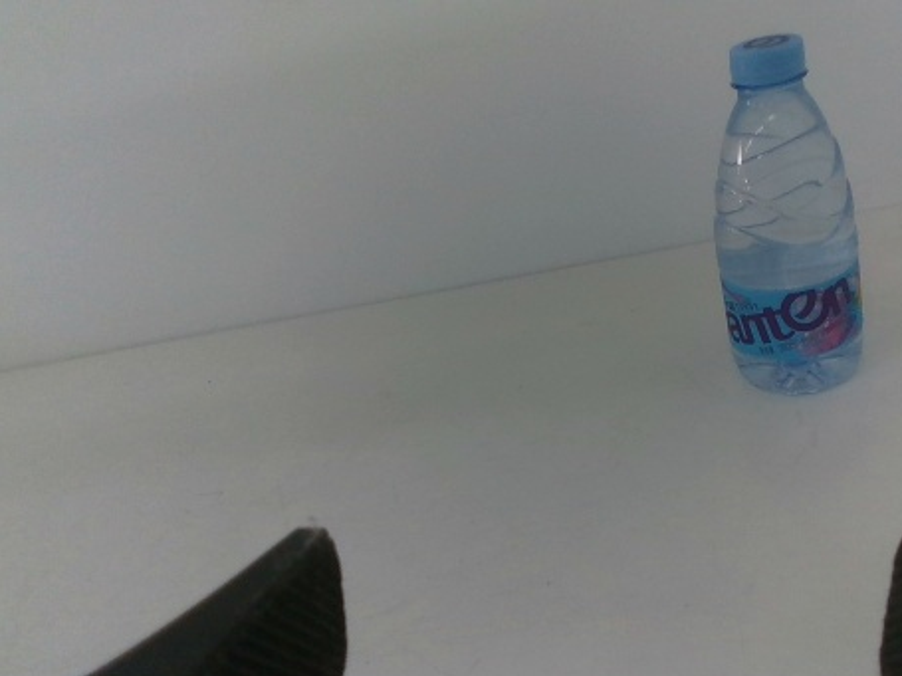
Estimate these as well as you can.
How far ahead of your fingertips is the bottle, counting only the way the gripper faces? 29.0 cm
lateral delta fingertips to the bottle right 8.9 cm
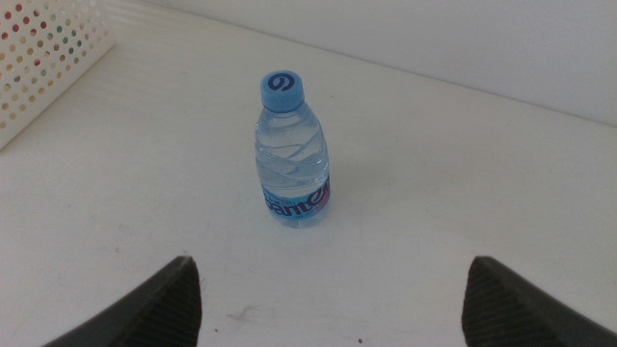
How far ahead of your fingertips is the bottle, counting only the way the gripper faces? 22.2 cm
lateral delta fingertips to the bottle left 2.1 cm
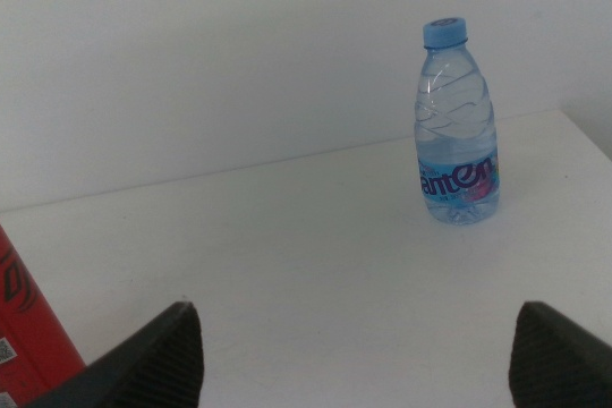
How far ahead of your fingertips is the can, counting only the way the gripper faces? 14.1 cm
lateral delta fingertips to the can left 18.0 cm
